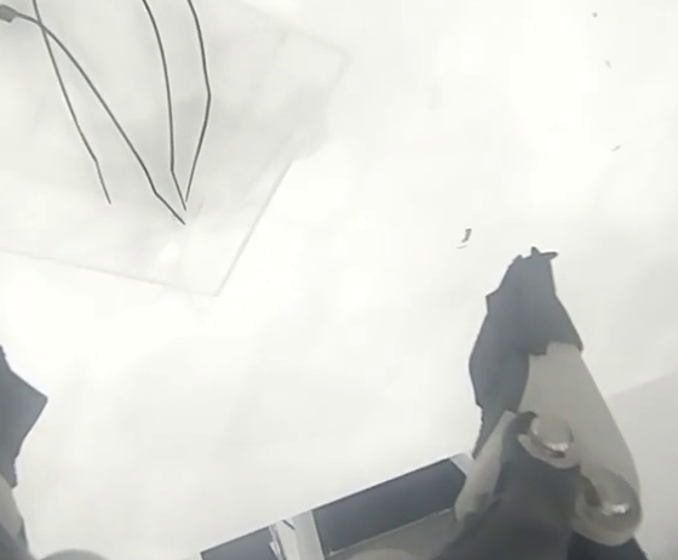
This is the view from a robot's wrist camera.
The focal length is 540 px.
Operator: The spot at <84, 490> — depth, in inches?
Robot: approx. 11.6 in
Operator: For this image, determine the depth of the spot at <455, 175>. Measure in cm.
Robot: approx. 25.1 cm
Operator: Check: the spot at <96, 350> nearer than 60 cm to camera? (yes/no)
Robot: yes
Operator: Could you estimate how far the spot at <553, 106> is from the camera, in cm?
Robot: approx. 24.7 cm
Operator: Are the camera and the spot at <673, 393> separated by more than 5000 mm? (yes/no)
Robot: no
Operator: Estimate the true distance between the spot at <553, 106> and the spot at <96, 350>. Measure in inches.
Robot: approx. 9.0 in
